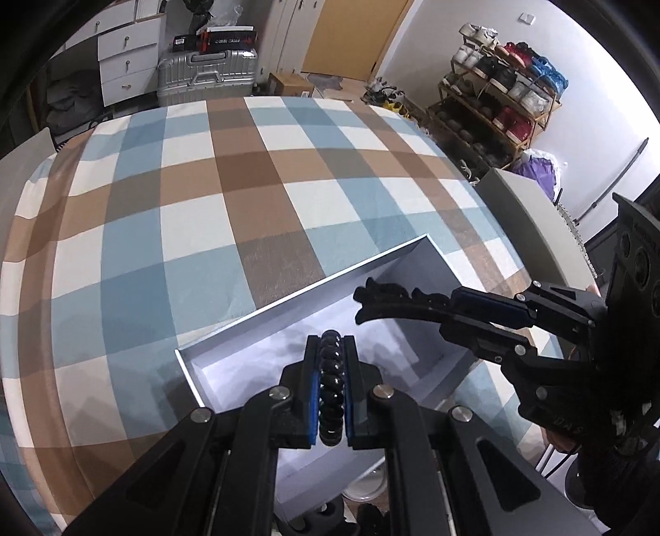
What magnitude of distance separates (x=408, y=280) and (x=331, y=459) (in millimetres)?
152

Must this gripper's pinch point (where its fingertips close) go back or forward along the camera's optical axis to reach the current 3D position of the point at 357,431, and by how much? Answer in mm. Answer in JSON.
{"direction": "back", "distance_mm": 66}

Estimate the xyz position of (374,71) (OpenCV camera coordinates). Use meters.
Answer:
(0.391, -1.867, 1.655)

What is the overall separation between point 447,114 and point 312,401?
175.3 cm

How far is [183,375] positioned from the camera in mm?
143

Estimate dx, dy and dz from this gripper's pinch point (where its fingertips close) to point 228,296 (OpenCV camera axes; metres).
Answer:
(-0.076, -0.024, 0.048)

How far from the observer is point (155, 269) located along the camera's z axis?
0.548 feet

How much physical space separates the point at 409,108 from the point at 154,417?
2094 millimetres

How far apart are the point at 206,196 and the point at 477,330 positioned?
24.3 cm

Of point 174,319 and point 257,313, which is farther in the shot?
point 174,319

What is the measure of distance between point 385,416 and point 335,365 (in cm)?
3.2

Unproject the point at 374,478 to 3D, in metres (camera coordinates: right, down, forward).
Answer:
(0.033, 0.144, 0.144)

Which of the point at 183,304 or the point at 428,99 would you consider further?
the point at 428,99

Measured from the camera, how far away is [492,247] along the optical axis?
0.323 m

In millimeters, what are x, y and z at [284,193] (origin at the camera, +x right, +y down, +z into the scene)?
(-46, -89, 242)

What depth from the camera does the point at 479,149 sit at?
1.106 m

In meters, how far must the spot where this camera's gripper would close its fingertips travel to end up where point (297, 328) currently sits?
0.056

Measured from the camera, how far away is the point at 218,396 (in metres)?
0.142

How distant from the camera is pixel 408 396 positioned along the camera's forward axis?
0.242 ft

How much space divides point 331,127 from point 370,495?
1.444 ft

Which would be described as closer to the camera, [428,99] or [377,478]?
[377,478]

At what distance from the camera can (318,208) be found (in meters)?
0.245

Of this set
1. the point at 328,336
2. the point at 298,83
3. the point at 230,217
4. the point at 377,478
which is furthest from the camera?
the point at 298,83

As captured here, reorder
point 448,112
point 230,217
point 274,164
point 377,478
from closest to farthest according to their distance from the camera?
point 377,478 < point 230,217 < point 274,164 < point 448,112

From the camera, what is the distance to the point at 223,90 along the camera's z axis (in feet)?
2.783

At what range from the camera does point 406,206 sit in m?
0.293

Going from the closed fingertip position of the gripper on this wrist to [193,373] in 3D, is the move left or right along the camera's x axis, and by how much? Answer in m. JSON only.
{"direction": "left", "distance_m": 0.068}
